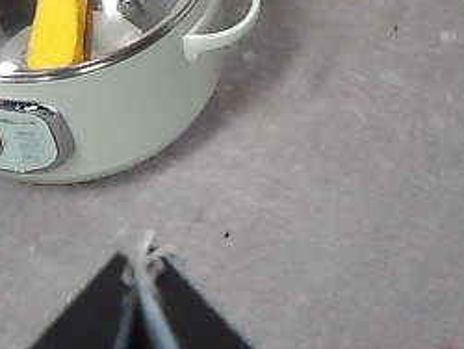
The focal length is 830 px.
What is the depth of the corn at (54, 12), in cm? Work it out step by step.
Real size ~ 3.9 cm
Edge pixels: (36, 12), (88, 12)
Size in pixels = 88 - 36 = 52 px
Distance from the camera = focal length * real size / size in pixels = 830 * 3.9 / 52 = 62.2 cm
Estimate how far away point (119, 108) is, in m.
0.541
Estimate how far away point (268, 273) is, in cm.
56.1
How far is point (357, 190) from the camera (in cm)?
59.3
